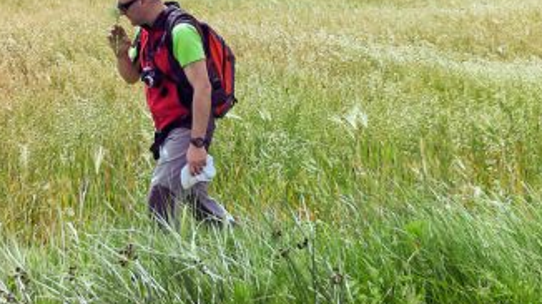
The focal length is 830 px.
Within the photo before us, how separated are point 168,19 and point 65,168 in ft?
4.70

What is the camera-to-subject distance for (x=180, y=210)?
3.89 metres

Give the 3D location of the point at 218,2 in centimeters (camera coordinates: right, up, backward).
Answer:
(-121, 344, -1891)

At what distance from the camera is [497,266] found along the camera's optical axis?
3.07m

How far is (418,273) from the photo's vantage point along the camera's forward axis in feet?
10.1

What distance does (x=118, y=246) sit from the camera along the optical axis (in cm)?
331

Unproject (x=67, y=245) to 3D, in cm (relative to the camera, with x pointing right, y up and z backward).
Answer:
(-84, -39, -341)

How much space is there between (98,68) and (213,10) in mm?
8119

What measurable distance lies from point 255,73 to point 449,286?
5.00 metres

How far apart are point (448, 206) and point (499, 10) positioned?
42.6ft

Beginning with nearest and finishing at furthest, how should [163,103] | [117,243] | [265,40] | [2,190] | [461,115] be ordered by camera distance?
1. [117,243]
2. [163,103]
3. [2,190]
4. [461,115]
5. [265,40]

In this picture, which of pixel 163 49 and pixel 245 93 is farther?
pixel 245 93

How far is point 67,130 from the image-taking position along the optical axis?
5.38 m

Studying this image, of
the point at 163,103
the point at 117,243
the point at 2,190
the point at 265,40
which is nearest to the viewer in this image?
the point at 117,243

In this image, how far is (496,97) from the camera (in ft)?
20.5

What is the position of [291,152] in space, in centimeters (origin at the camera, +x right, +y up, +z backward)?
(12, 0, -500)

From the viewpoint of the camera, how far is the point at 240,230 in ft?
11.4

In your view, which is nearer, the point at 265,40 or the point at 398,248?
the point at 398,248

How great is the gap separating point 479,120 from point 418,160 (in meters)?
1.05

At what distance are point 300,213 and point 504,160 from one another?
4.58 ft

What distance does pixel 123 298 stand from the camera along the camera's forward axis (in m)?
2.80

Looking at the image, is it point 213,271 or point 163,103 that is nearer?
point 213,271

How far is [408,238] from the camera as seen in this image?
323 centimetres
